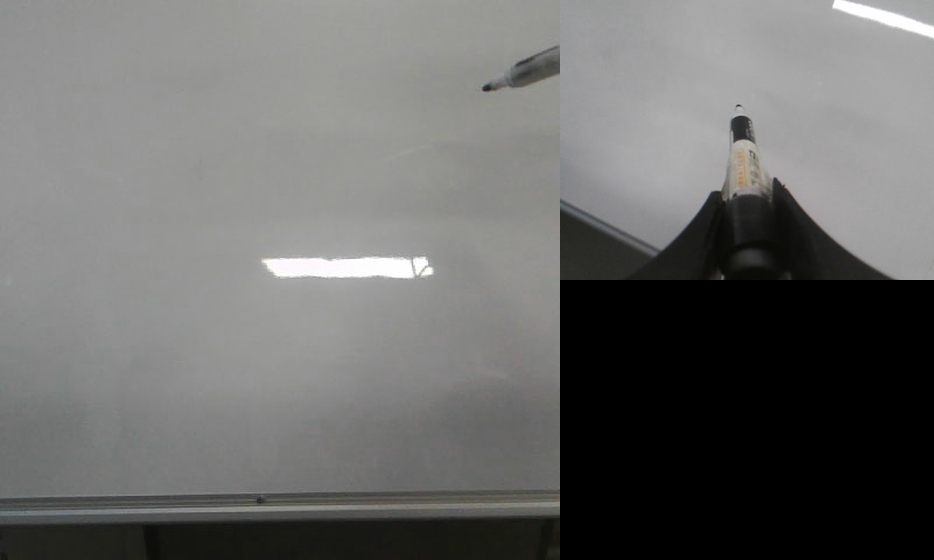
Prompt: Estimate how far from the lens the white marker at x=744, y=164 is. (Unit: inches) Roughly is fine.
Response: It's 5 in away.

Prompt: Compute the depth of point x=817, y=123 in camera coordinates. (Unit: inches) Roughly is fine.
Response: It's roughly 11 in from the lens.

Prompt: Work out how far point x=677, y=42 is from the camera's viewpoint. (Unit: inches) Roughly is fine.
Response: Close to 12 in.

